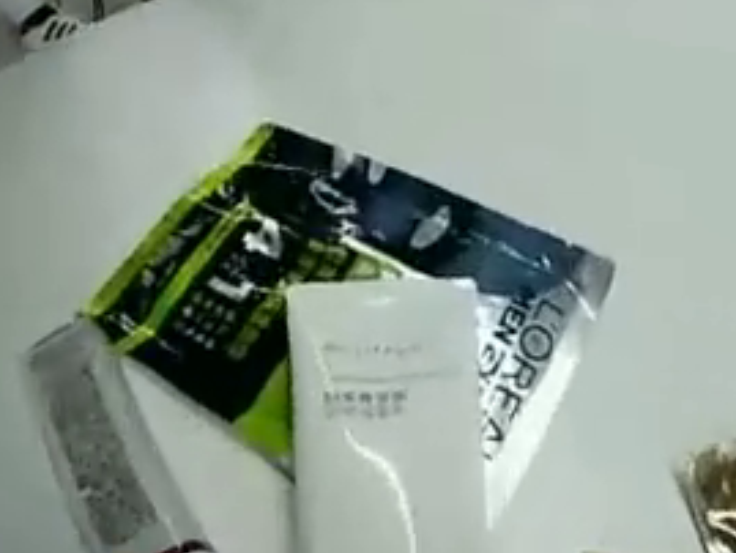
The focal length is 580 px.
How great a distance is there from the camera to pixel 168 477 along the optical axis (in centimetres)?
14.2

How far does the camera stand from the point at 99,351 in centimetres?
16.0

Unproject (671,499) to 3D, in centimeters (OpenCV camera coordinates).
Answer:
(9.6, 6.8, 15.4)

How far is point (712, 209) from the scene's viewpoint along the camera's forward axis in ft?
0.731

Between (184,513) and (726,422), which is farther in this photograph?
(726,422)

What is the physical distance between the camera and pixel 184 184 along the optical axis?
0.773 feet

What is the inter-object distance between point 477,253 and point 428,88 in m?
0.105

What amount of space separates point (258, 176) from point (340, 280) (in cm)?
6.4

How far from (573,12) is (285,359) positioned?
0.281 metres

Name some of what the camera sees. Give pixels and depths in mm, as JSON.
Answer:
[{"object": "packet", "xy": [285, 275], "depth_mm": 199}]

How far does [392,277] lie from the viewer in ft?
0.645

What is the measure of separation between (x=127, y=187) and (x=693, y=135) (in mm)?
270

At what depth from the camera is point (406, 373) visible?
0.164 m

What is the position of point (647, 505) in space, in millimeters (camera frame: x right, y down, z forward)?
(87, 69, 154)

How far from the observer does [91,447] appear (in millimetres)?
139

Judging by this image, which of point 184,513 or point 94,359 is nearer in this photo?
point 184,513

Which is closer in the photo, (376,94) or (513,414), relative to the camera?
(513,414)

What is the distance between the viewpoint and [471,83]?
0.271 metres
